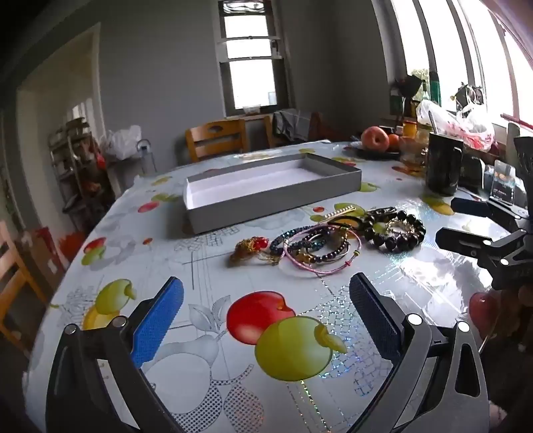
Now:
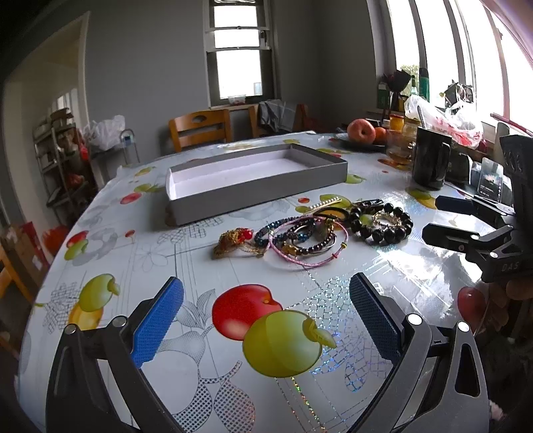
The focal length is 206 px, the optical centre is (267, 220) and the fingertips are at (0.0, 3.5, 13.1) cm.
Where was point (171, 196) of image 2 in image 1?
[188, 205]
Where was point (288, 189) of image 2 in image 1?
[303, 198]
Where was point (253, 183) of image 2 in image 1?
[269, 192]
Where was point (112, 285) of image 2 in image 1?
[129, 289]
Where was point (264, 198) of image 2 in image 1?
[279, 207]
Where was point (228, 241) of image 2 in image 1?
[244, 249]
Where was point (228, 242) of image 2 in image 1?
[243, 250]
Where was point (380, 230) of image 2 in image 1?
[393, 238]
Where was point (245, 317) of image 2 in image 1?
[258, 322]
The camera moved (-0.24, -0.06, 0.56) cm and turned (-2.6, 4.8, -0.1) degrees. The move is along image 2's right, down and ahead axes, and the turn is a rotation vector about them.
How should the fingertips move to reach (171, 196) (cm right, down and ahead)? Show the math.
Match in image 1: (188, 205)
Lens distortion: small
Without the rotation = (188, 205) rotated by (2.6, -4.8, 0.1) degrees = (167, 195)
Parallax in x = 167 - 171 = -4 px, too small to triangulate
Depth by eye ~ 28.3 cm
Right of the camera ~ -14.3 cm
Down from the camera ~ -3.6 cm
From the fingertips = (right, down, depth) - fingertips = (-14.3, -3.6, 28.3) - (0.0, 3.5, 13.1) = (-14.3, -7.1, 15.2) cm
Between the fingers? no
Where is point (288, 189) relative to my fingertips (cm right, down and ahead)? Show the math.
Match in image 1: (303, 198)
Lens distortion: small
Without the rotation = (303, 198) rotated by (2.6, -4.8, 0.1) degrees = (286, 189)
Parallax in x = 286 - 288 = -2 px, too small to triangulate
Depth by eye ~ 30.0 cm
Right of the camera = (x - centre x) * depth / focal length = (288 - 267) * 30.0 / 206 = 3.1 cm
Down from the camera = (y - centre y) * depth / focal length = (189 - 220) * 30.0 / 206 = -4.5 cm
From the fingertips = (right, down, depth) - fingertips = (3.1, -4.5, 30.0) - (0.0, 3.5, 13.1) = (3.1, -8.0, 16.9) cm
Between the fingers? no
